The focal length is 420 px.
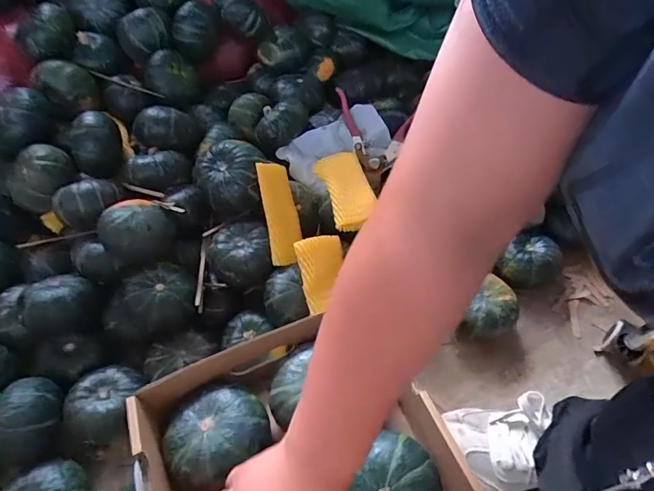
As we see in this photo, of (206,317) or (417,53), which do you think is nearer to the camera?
(206,317)

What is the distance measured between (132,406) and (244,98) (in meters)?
0.524

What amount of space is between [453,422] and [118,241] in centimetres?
47.2

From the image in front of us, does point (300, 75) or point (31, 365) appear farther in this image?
point (300, 75)

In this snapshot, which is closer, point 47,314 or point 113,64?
point 47,314

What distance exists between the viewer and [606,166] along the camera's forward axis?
0.177m

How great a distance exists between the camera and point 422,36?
0.838 metres

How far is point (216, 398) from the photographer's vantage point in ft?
1.354

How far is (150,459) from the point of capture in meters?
0.371

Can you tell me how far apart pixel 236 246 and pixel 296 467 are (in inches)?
13.61

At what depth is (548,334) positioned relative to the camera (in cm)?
61.2

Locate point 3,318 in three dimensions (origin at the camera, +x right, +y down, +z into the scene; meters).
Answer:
(-0.424, 0.095, 0.554)

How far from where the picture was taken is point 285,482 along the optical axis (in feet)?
0.942

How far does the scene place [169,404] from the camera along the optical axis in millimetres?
425

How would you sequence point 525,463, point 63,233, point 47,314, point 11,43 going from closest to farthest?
point 525,463 < point 47,314 < point 63,233 < point 11,43

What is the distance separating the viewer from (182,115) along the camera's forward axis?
2.231 ft

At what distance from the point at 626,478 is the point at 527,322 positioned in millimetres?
460

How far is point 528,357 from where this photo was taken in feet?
1.957

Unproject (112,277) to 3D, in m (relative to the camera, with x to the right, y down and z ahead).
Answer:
(-0.296, 0.045, 0.581)

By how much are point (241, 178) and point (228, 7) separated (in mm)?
374

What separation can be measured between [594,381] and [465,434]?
0.220 meters

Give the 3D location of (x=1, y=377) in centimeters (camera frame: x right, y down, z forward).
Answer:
(-40.6, 16.4, 52.8)

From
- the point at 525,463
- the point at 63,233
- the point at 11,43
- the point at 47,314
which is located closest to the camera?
the point at 525,463
